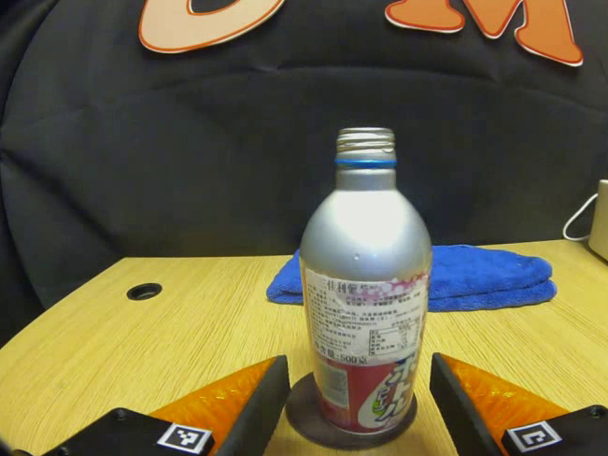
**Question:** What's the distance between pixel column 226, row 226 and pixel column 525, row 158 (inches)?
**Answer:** 19.0 in

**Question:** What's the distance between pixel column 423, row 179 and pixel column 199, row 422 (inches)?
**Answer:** 15.8 in

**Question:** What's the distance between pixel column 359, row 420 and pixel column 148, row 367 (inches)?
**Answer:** 7.1 in

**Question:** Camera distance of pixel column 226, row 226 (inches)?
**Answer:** About 17.4 in.

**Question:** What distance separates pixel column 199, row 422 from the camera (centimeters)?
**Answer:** 8.5 cm.

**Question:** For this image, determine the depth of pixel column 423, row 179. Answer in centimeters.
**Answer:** I'd estimate 38.8 cm.

